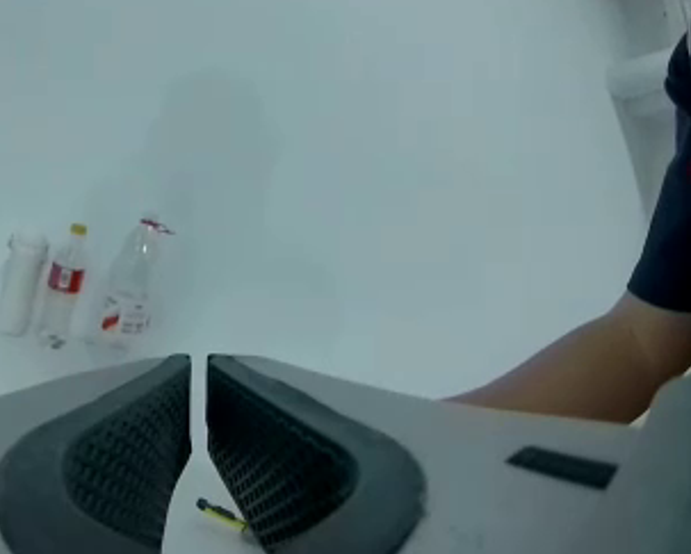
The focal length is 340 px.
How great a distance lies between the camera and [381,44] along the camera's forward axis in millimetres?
770

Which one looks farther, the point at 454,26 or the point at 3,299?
the point at 454,26

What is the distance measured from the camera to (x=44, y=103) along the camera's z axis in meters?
0.422

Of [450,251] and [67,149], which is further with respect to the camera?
[450,251]

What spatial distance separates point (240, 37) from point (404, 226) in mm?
578

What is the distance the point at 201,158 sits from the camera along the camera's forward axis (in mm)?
606

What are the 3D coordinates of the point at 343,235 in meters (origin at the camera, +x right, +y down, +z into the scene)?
(-0.003, -0.089, 0.787)

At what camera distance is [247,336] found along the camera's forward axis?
0.719 metres

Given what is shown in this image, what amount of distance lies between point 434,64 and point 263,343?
0.819m

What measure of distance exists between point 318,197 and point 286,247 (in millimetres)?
129

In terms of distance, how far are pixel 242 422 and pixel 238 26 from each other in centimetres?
77.7

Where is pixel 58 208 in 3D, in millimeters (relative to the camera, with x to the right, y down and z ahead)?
(-524, -106, 481)

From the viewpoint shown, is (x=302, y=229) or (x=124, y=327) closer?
(x=124, y=327)

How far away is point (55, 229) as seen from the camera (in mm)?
483

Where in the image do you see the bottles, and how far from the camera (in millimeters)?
[64, 277], 475 millimeters

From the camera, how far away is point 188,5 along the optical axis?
527mm

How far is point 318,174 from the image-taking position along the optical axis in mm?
734

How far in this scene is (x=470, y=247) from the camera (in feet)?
3.227
